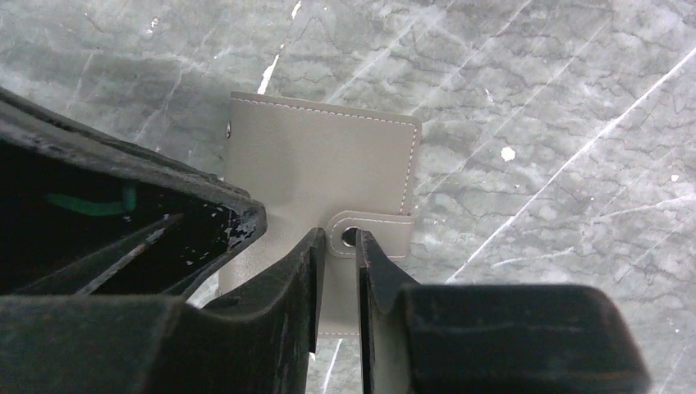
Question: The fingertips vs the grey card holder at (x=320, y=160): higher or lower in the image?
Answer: lower

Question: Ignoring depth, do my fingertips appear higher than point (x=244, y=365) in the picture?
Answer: yes

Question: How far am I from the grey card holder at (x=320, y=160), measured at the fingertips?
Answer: 40 mm

